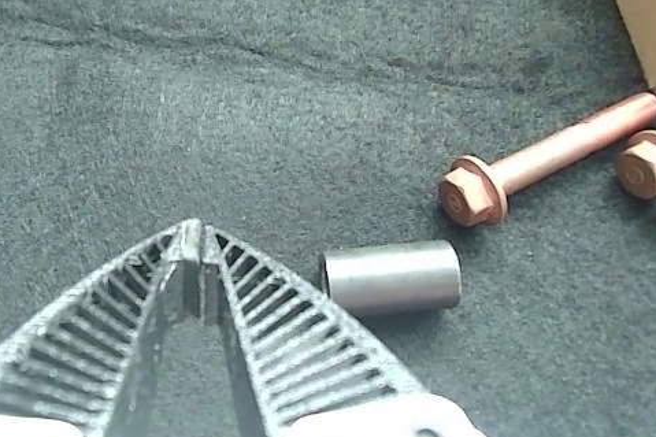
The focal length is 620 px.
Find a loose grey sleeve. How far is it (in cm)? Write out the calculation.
Location: (393, 278)
Opposite edges: (387, 246), (394, 314)
Size in pixels = √((394 − 387)² + (314 − 246)²) = 68 px
Physical size ≈ 1.6 cm
Distance from the camera = focal length × physical size ÷ size in pixels = 620 × 1.6 ÷ 68 = 14.6 cm
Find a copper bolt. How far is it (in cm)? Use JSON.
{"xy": [543, 158], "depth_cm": 16.5}
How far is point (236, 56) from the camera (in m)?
0.187
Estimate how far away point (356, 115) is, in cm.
18.0
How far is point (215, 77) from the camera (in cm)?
18.4
